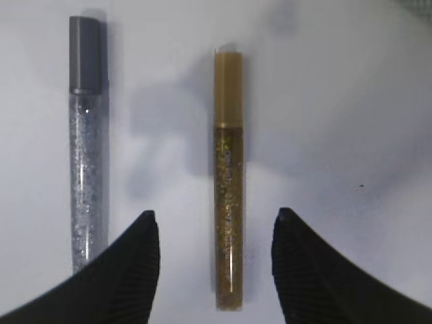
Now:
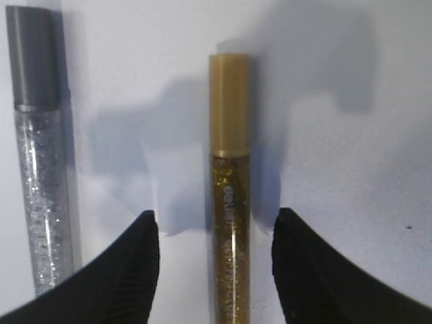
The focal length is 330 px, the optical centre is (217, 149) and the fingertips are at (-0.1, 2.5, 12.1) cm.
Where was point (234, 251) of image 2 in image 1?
[231, 202]
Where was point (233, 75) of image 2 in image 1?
[232, 70]
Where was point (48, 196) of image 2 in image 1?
[90, 161]
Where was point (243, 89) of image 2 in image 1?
[239, 77]
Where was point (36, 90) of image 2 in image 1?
[86, 79]
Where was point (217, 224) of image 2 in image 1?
[218, 181]
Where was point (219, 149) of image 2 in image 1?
[221, 122]
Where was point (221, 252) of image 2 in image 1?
[221, 203]
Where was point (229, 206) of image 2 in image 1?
[228, 166]
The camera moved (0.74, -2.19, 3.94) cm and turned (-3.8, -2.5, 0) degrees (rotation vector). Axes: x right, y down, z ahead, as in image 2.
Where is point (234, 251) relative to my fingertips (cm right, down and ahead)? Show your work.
Same point in image 1: (231, 202)
Lens distortion: small
Corrected for the turn = (231, 202) rotated by (3.8, 2.5, 0) degrees = (245, 180)
Disparity in y = 180 − 251 = -71 px
Pixels from centre = 180 − 149 = 31 px
Depth = (focal length × move down − pixels from centre × move ahead) / disparity = (330 × (-2.19) − 31 × 3.94) / (-71) = (-722.7 − 122.14) / (-71) = -844.84 / (-71) = 11.9 cm
Right of the camera = (x − centre x) × depth / focal length = (234 − 217) × 11.9 / 330 = 0.6 cm
Down from the camera = (y − centre y) × depth / focal length = (251 − 149) × 11.9 / 330 = 3.7 cm
From the fingertips = (right, down, depth) − fingertips = (0.6, 3.7, 11.9) − (-0.1, 2.5, 12.1) = (0.7, 1.2, -0.2) cm
Would closing now pinch that exact spot? yes
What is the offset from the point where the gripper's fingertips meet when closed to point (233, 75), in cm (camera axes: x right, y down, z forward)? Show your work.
Same point in image 1: (232, 70)
Lens distortion: small
Corrected for the turn = (232, 70) rotated by (3.8, 2.5, 0) degrees = (247, 46)
Disparity in y = 46 − 75 = -29 px
Pixels from centre = 46 − 149 = -103 px
Depth = (focal length × move down − pixels from centre × move ahead) / disparity = (330 × (-2.19) − (-103) × 3.94) / (-29) = (-722.7 − (-405.82)) / (-29) = -316.88 / (-29) = 10.9 cm
Right of the camera = (x − centre x) × depth / focal length = (233 − 217) × 10.9 / 330 = 0.5 cm
Down from the camera = (y − centre y) × depth / focal length = (75 − 149) × 10.9 / 330 = -2.4 cm
From the fingertips = (right, down, depth) − fingertips = (0.5, -2.4, 10.9) − (-0.1, 2.5, 12.1) = (0.6, -4.9, -1.2) cm
Would closing now pinch that exact spot? no
